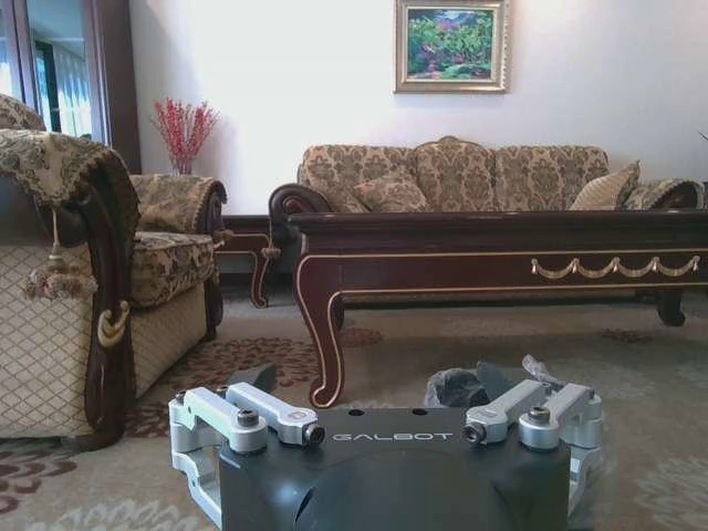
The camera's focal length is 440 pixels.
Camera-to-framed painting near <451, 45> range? Seen from the camera, the framed painting near <451, 45> lies at a depth of 302 centimetres.
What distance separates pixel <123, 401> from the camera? Pixel <123, 401> has a depth from the camera of 100 centimetres.
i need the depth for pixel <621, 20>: The camera is separated from pixel <621, 20> by 305 centimetres.
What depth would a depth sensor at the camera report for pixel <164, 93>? Seen from the camera, pixel <164, 93> lies at a depth of 298 centimetres.
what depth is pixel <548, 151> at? The distance between the lens and pixel <548, 151> is 286 centimetres.
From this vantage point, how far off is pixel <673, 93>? Seen from the camera, pixel <673, 93> lies at a depth of 312 centimetres.
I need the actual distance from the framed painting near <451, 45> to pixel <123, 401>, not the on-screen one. From the framed painting near <451, 45> to pixel <123, 401> it is 300 centimetres.
